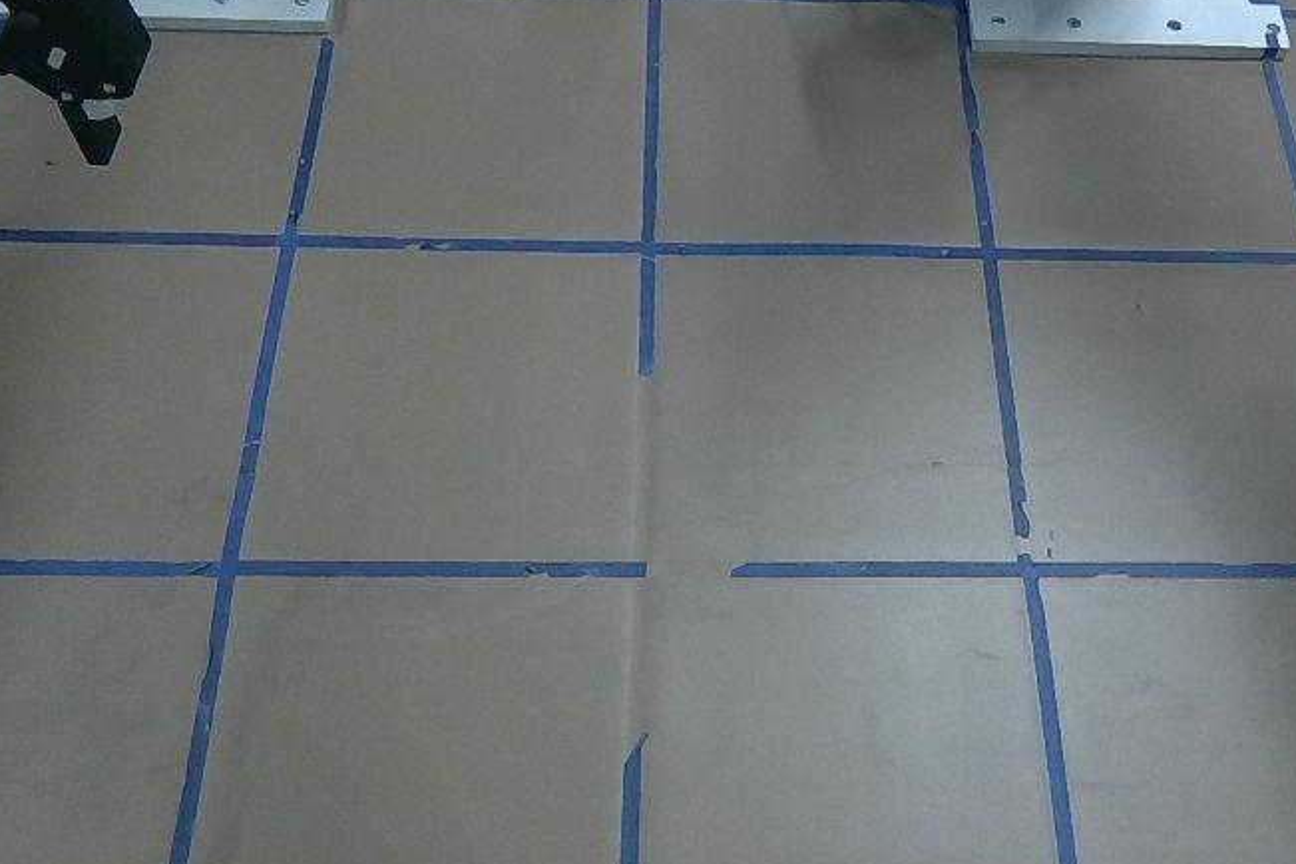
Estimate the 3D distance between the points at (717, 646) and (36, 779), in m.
0.387
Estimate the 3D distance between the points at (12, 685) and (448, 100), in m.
0.489
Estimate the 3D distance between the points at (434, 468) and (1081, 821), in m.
0.445
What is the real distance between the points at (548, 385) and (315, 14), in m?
0.368
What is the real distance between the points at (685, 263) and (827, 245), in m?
0.101
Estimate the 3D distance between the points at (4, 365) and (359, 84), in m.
0.314
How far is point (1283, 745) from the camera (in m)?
0.818
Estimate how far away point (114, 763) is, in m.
0.780
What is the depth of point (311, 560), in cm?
84.6
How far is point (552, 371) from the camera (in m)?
0.917
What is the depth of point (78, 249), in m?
0.948
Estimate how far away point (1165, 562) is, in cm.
87.1
